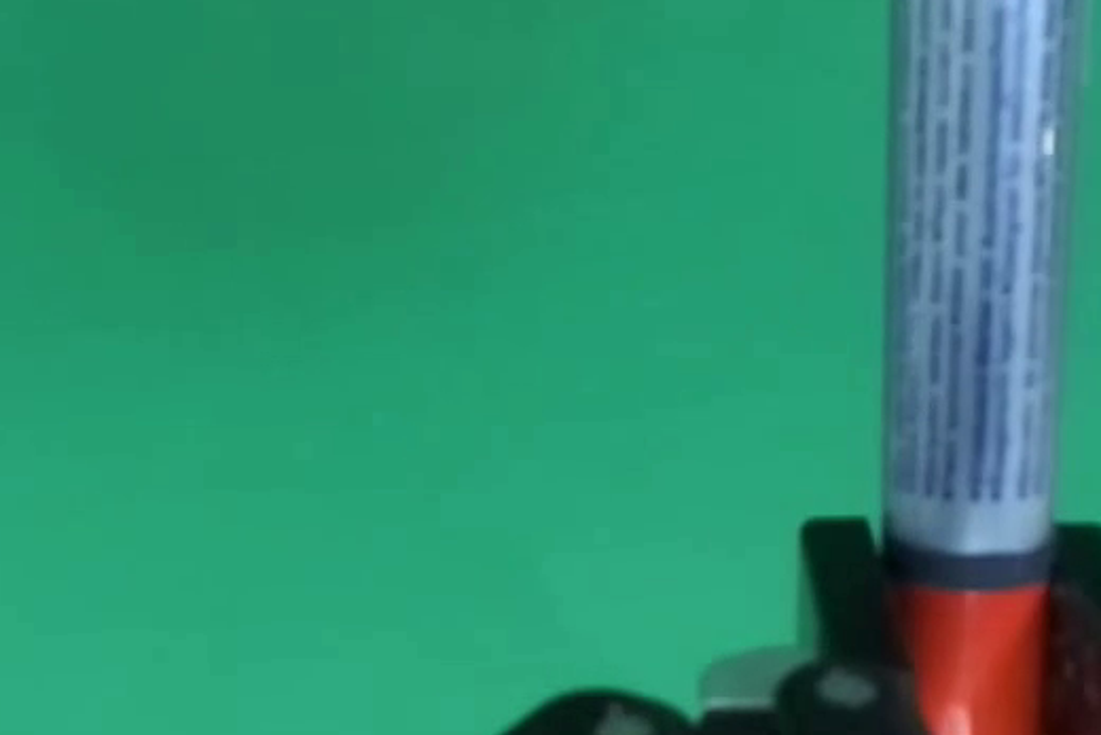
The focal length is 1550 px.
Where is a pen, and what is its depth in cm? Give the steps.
Pixel: (996, 149)
Opposite edges: (887, 270), (1061, 278)
Span in the image = sqrt((1061 - 887)**2 + (278 - 270)**2) = 174 px
True span ~ 1.6 cm
Depth = focal length * true span / span in the image = 1550 * 1.6 / 174 = 14.3 cm
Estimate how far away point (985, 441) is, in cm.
15.1
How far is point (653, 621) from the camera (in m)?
0.55
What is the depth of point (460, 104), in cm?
35.6
